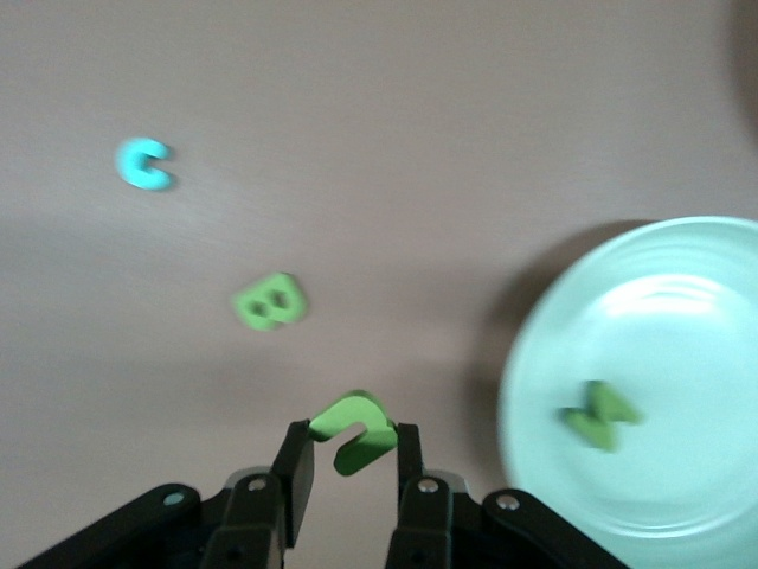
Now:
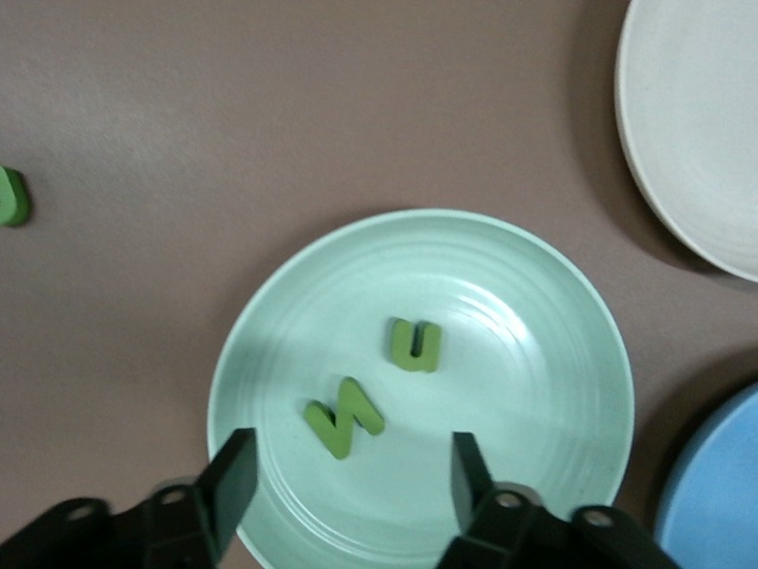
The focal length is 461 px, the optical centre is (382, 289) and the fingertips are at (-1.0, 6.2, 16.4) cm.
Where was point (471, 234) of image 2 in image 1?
[707, 233]
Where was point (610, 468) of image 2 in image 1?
out of view
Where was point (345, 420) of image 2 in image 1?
[604, 418]
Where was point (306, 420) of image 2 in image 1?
[569, 425]
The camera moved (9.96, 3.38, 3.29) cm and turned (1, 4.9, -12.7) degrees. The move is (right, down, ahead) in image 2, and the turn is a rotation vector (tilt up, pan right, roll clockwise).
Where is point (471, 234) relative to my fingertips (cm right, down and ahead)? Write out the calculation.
Same point in image 1: (707, 233)
Lens distortion: small
With the camera's turn undone = (707, 233) rotated by (-1, -4.9, 12.7) degrees = (654, 308)
Parallax in x = 654 - 471 = 183 px
Pixels from centre = 654 - 382 = 272 px
Depth = (focal length · move right - pixels from centre · move ahead) / parallax = (461 · 9.96 - 272 · 3.29) / 183 = (4591.56 - 894.88) / 183 = 3696.68 / 183 = 20.2 cm
Right of the camera = (x - centre x) · depth / focal length = (471 - 382) · 20.2 / 461 = 3.9 cm
Down from the camera = (y - centre y) · depth / focal length = (234 - 289) · 20.2 / 461 = -2.4 cm
From the fingertips = (right, down, depth) - fingertips = (3.9, -2.4, 20.2) - (-1.0, 6.2, 16.4) = (4.9, -8.6, 3.8) cm
Between the fingers? no
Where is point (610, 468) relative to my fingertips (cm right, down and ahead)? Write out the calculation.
Same point in image 1: out of view, so can't triangulate
Depth ≈ 22.3 cm
Right of the camera ≈ 11.2 cm
Down from the camera ≈ 8.8 cm
From the fingertips = (right, down, depth) - fingertips = (11.2, 8.8, 22.3) - (-1.0, 6.2, 16.4) = (12.2, 2.6, 5.9) cm
Between the fingers? no
